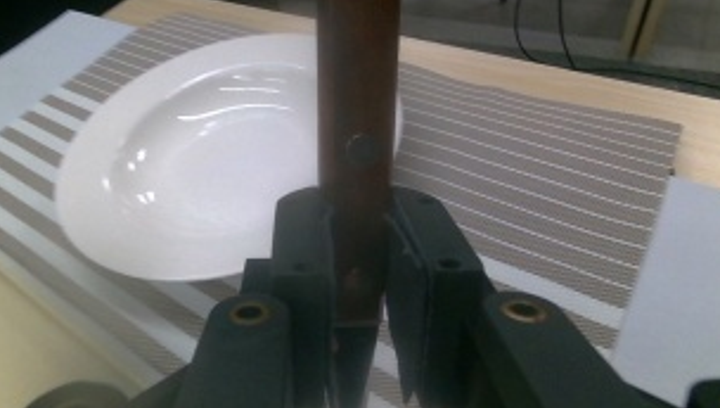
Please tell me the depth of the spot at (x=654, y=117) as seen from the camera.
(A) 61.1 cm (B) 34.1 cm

(B) 34.1 cm

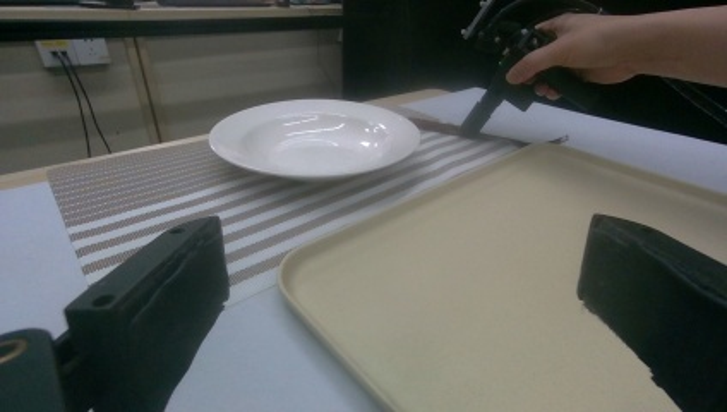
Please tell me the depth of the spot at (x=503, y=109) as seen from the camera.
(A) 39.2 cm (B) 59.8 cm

(B) 59.8 cm

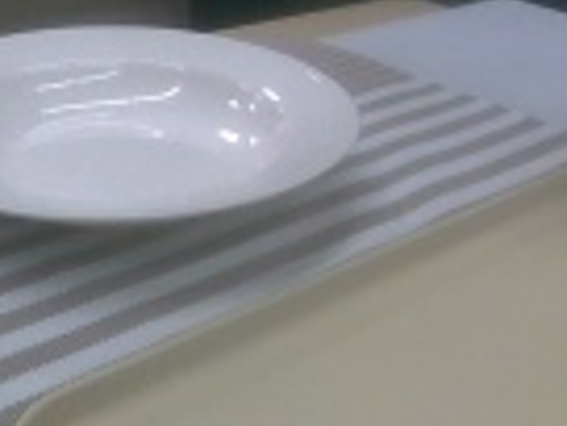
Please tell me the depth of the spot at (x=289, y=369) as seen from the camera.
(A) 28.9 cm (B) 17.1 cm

(A) 28.9 cm

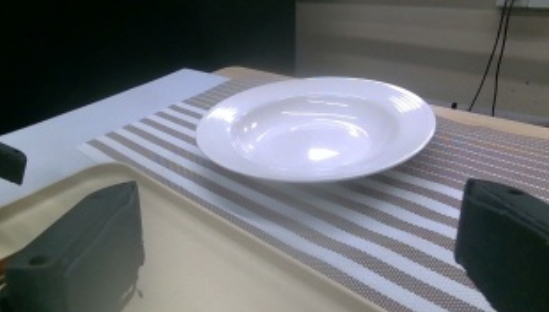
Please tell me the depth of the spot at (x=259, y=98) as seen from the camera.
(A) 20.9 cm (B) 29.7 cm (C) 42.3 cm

(C) 42.3 cm

